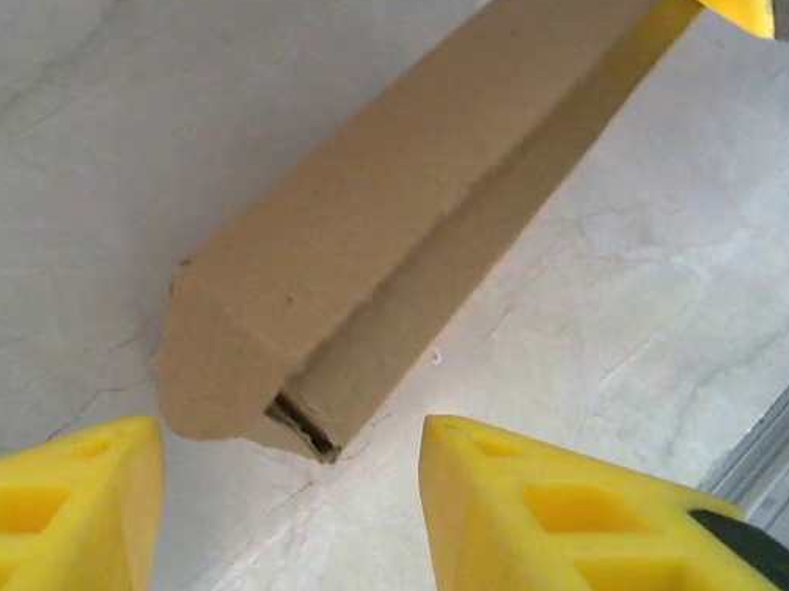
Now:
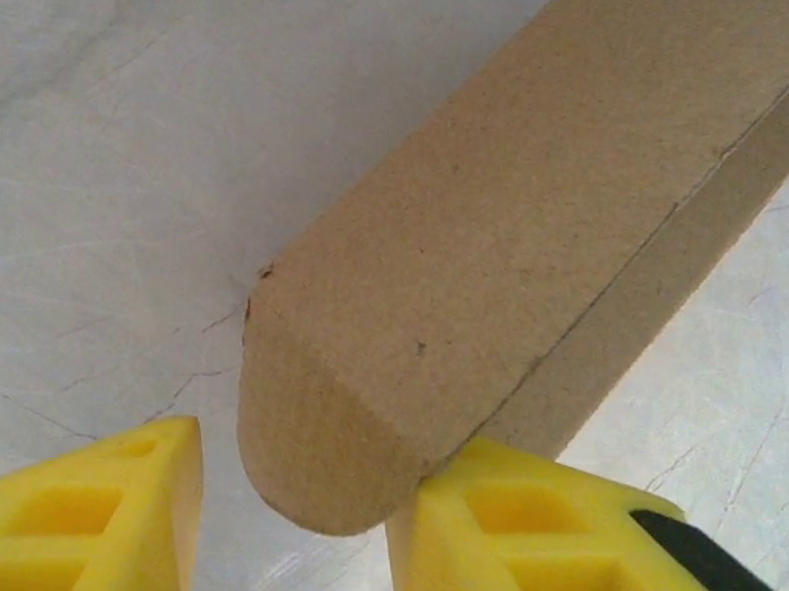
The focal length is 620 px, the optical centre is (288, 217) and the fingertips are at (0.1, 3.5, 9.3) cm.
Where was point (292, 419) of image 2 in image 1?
[200, 361]
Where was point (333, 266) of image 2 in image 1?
[234, 256]
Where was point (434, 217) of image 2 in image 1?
[300, 224]
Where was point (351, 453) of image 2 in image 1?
[242, 372]
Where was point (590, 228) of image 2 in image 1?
[394, 229]
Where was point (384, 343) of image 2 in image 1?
[265, 299]
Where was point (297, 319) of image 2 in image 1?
[208, 290]
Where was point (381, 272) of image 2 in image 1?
[264, 258]
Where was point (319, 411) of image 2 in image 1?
[221, 348]
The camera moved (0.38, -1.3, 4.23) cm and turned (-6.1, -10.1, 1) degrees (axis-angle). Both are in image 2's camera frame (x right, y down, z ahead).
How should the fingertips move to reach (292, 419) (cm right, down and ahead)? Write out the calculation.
In image 1: (200, 361)
Lens distortion: small
Corrected for the turn = (200, 361) rotated by (6.1, 10.1, -1) degrees = (312, 292)
Parallax in y = 292 - 419 = -127 px
Pixels from centre = 292 - 217 = 75 px
Depth = (focal length · move down - pixels from centre · move ahead) / parallax = (620 · (-1.3) - 75 · 4.23) / (-127) = (-806 - 317.25) / (-127) = -1123.25 / (-127) = 8.8 cm
Right of the camera = (x - centre x) · depth / focal length = (292 - 288) · 8.8 / 620 = 0.1 cm
Down from the camera = (y - centre y) · depth / focal length = (419 - 217) · 8.8 / 620 = 2.9 cm
Offset = (right, down, depth) - fingertips = (0.1, 2.9, 8.8) - (0.1, 3.5, 9.3) = (0.0, -0.6, -0.5) cm
Would closing now pinch that exact spot? yes
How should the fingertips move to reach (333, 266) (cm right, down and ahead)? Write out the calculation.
In image 1: (234, 256)
Lens distortion: small
Corrected for the turn = (234, 256) rotated by (6.1, 10.1, -1) degrees = (344, 190)
Parallax in y = 190 - 266 = -76 px
Pixels from centre = 190 - 217 = -27 px
Depth = (focal length · move down - pixels from centre · move ahead) / parallax = (620 · (-1.3) - (-27) · 4.23) / (-76) = (-806 - (-114.21)) / (-76) = -691.79 / (-76) = 9.1 cm
Right of the camera = (x - centre x) · depth / focal length = (333 - 288) · 9.1 / 620 = 0.7 cm
Down from the camera = (y - centre y) · depth / focal length = (266 - 217) · 9.1 / 620 = 0.7 cm
Offset = (right, down, depth) - fingertips = (0.7, 0.7, 9.1) - (0.1, 3.5, 9.3) = (0.6, -2.8, -0.2) cm
Would closing now pinch that exact spot? no
